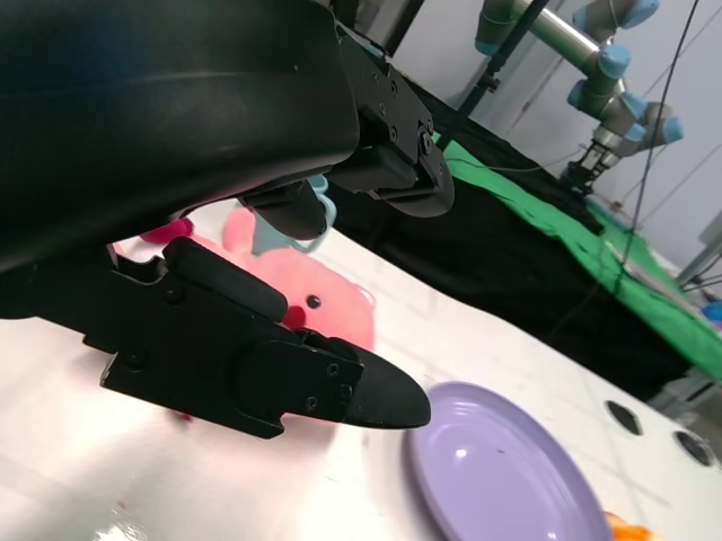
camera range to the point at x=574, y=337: 96.6 centimeters.
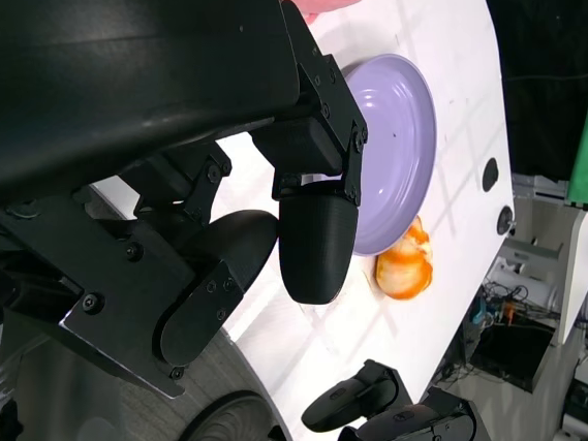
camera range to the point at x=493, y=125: 64.4 centimeters.
